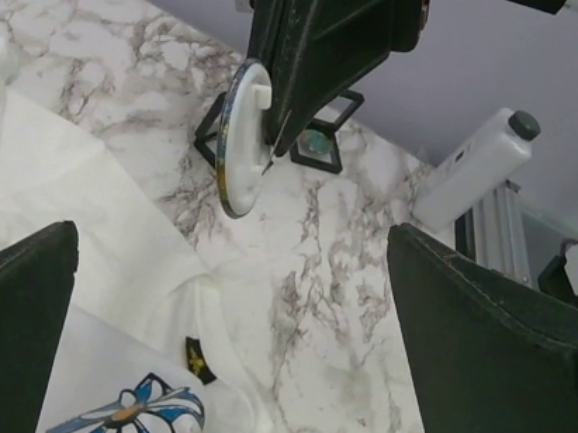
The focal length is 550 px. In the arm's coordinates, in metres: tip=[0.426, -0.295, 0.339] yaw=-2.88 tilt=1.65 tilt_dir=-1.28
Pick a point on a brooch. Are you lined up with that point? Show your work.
Brooch: pixel (248, 138)
Going straight down, the gripper lands at: (230, 234)
Offset right in the picture ≈ -0.004 m
Offset up in the picture ≈ 0.018 m
Picture right, in the arm's axes = (cos(yaw), sin(yaw)) = (cos(-2.88), sin(-2.88)) = (-0.966, -0.259)
Picture up, in the arm's axes = (-sin(yaw), cos(yaw)) = (0.259, -0.966)
Move = offset right * picture right + offset up * picture up = -0.004 * (-0.966, -0.259) + 0.018 * (0.259, -0.966) = (0.009, -0.016) m
Target = tip + move = (0.426, -0.295) + (0.009, -0.016) = (0.435, -0.311) m
Length of the move = sqrt(0.009^2 + (-0.016)^2) = 0.018 m
Lined up (within 0.02 m)? 0.018 < 0.02, so yes
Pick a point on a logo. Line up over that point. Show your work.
Logo: pixel (200, 359)
Going straight down, the gripper lands at: (230, 234)
Offset right in the picture ≈ 0.093 m (measured in the arm's xy plane; from this camera angle, the point appears left of the landing spot)
Offset up in the picture ≈ 0.115 m (measured in the arm's xy plane; from this camera angle, the point appears below the landing spot)
Picture right, in the arm's axes = (cos(yaw), sin(yaw)) = (cos(-2.88), sin(-2.88)) = (-0.966, -0.259)
Picture up, in the arm's axes = (-sin(yaw), cos(yaw)) = (0.259, -0.966)
Move = offset right * picture right + offset up * picture up = 0.093 * (-0.966, -0.259) + 0.115 * (0.259, -0.966) = (-0.060, -0.135) m
Target = tip + move = (0.426, -0.295) + (-0.060, -0.135) = (0.366, -0.430) m
Length of the move = sqrt((-0.060)^2 + (-0.135)^2) = 0.148 m
Lined up already (within 0.02 m)? 0.148 >= 0.02, so no
